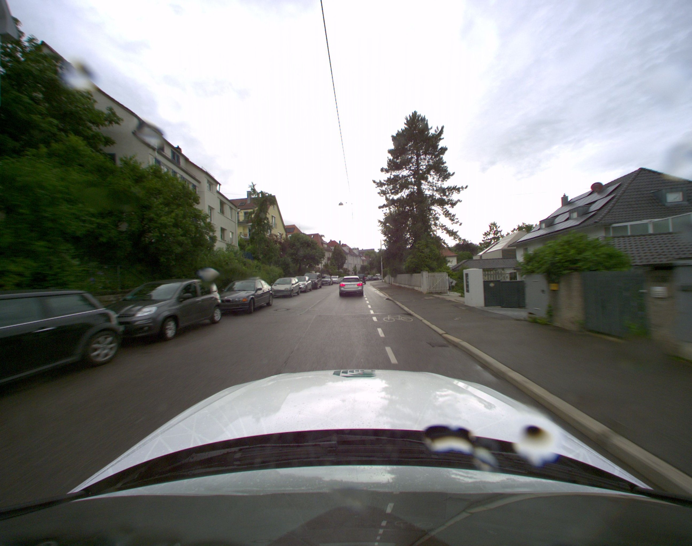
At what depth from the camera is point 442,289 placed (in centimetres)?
1759

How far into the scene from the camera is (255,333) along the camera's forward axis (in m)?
7.09

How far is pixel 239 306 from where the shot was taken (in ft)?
34.4

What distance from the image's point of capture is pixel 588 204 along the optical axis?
24.1m

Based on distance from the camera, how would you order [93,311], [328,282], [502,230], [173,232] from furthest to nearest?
[502,230] > [328,282] > [173,232] > [93,311]

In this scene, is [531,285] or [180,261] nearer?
[531,285]

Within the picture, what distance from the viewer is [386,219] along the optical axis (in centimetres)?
2794

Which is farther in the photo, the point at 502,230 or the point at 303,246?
the point at 502,230

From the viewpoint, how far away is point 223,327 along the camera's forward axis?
8074 mm

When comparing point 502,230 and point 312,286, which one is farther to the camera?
point 502,230

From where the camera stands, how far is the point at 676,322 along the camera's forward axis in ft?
12.4

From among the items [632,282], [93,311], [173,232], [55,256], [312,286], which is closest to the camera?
[632,282]

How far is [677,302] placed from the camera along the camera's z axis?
3.75 meters

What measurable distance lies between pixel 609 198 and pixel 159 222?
3154cm

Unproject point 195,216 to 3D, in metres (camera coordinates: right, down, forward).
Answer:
(-8.14, -2.86, 13.55)

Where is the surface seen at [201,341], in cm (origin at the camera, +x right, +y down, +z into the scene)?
(-370, 171, 641)

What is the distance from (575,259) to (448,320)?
339 centimetres

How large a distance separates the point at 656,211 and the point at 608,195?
408 cm

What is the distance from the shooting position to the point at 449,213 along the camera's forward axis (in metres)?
24.4

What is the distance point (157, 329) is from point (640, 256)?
1710cm

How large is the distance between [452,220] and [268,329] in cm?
2290

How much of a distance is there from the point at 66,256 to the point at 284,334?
22.9ft

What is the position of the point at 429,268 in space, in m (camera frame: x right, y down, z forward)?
(6.72, -0.30, 22.12)
